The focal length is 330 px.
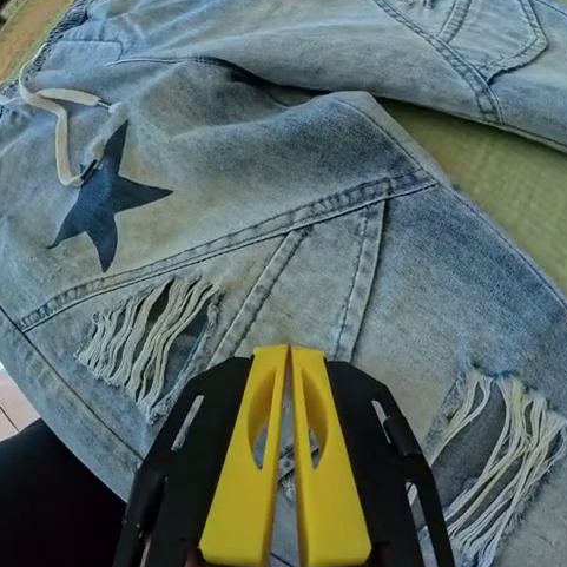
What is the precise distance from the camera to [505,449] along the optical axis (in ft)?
0.417

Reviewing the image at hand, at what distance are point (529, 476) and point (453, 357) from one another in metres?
0.078

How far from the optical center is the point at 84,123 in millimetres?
210

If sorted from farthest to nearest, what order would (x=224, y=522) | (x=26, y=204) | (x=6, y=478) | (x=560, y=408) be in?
(x=26, y=204) > (x=6, y=478) > (x=560, y=408) > (x=224, y=522)

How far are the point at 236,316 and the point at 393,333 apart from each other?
7.8 cm

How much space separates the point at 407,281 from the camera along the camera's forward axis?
0.157m

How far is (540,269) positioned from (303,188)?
0.427ft

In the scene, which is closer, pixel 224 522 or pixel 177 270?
pixel 224 522

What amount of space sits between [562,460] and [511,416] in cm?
4.5

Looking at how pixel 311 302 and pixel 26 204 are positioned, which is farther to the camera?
pixel 26 204

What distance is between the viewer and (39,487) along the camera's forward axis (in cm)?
17.2

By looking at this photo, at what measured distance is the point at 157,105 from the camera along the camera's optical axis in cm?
18.9

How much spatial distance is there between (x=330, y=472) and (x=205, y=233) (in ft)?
0.471

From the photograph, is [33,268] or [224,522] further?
[33,268]

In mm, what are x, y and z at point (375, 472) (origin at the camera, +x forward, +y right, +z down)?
(66, 22, 43)

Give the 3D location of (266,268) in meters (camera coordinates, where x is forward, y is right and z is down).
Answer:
(0.170, -0.008, -0.008)

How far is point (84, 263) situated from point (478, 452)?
0.813 ft

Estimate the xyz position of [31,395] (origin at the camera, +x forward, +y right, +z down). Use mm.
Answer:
(177, -173, 66)

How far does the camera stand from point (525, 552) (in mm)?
109

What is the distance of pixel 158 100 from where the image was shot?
18.9cm

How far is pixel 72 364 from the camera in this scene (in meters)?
0.174

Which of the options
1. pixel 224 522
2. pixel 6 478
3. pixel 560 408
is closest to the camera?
pixel 224 522

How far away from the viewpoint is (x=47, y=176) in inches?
8.49
